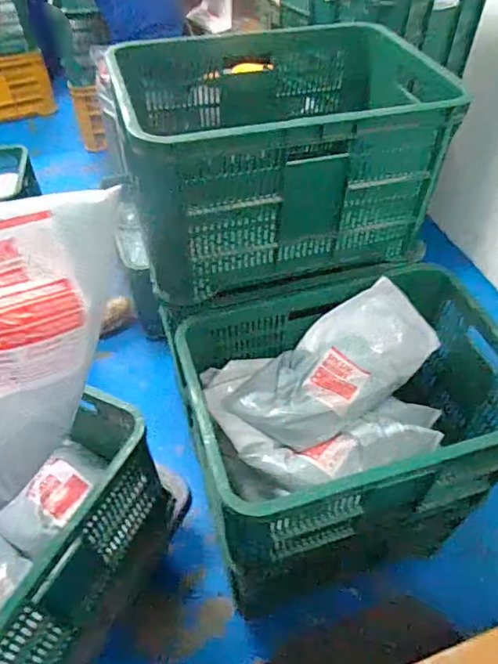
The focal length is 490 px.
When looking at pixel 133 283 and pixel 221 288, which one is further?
pixel 133 283

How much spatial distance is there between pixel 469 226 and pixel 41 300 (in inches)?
62.49

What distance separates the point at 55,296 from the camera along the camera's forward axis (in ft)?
1.166

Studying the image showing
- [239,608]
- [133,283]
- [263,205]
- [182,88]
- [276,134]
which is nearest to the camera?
[276,134]

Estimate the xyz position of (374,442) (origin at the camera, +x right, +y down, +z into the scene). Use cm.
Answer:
(21.4, 18.9, 83.9)

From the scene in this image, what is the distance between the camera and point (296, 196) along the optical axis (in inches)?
29.40

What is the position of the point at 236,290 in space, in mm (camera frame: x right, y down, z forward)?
(-21, -72, 845)

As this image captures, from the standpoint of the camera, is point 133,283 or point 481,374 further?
point 133,283

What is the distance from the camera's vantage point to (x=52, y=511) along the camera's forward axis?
95.7 centimetres

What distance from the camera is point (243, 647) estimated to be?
1037 millimetres

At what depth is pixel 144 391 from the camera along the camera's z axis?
1.557m

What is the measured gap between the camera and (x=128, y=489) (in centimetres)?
83.4

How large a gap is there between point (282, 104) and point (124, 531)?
2.882 feet

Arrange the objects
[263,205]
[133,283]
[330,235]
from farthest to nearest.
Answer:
[133,283] → [330,235] → [263,205]

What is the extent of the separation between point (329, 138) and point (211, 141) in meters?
0.167

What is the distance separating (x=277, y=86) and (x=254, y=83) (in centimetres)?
4.8

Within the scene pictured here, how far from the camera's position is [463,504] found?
871 mm

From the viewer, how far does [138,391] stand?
1.558 meters

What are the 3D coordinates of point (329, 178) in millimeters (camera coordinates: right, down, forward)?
(121, -231, 743)

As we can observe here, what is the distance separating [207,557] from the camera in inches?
43.51

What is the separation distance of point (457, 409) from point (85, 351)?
762 mm

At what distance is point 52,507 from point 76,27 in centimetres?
193.0

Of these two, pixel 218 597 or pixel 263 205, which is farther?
pixel 218 597
